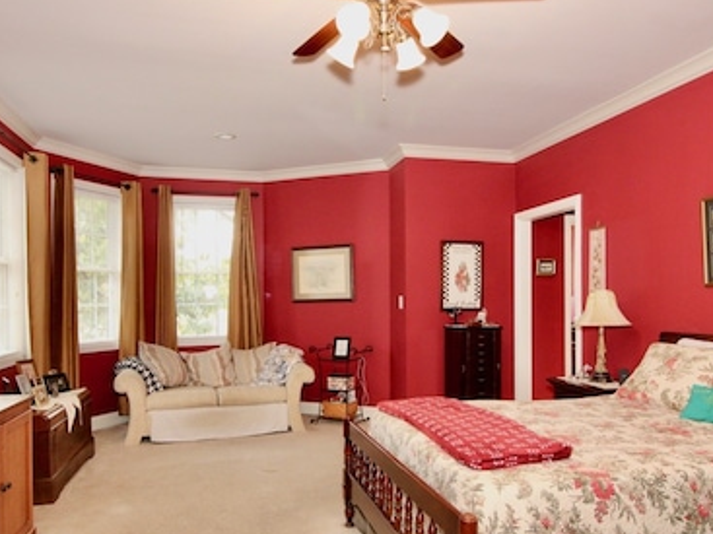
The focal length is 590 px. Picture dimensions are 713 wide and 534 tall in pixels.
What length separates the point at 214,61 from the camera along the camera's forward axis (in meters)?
3.78

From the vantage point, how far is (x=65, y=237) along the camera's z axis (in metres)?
5.36

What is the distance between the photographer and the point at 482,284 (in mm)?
5777

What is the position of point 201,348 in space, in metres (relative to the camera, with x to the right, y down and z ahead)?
(-1.74, 0.93, 6.61)

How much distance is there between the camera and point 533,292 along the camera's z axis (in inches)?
231

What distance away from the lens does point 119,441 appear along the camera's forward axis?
5343 millimetres

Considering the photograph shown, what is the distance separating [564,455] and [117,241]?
5.41 meters

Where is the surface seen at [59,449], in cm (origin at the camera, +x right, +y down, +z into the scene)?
(-201, 124, 397)

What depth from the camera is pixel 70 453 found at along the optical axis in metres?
4.26

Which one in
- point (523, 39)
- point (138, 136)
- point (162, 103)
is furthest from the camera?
point (138, 136)

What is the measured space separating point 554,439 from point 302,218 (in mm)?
4739

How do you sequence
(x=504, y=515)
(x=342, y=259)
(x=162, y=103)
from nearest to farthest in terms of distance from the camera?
(x=504, y=515) → (x=162, y=103) → (x=342, y=259)

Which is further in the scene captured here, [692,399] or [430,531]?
[692,399]

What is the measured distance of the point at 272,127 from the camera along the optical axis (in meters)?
5.16

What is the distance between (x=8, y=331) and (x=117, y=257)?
163cm

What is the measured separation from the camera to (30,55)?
3.70 meters

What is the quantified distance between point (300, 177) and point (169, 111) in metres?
2.12

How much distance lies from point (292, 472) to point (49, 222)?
3.04 meters

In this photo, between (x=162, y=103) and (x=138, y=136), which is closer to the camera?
(x=162, y=103)

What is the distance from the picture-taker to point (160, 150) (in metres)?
5.89

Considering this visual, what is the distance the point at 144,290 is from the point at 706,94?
533 cm

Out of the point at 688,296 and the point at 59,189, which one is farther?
the point at 59,189

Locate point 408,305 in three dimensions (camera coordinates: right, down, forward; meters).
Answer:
(0.51, 0.38, 5.68)
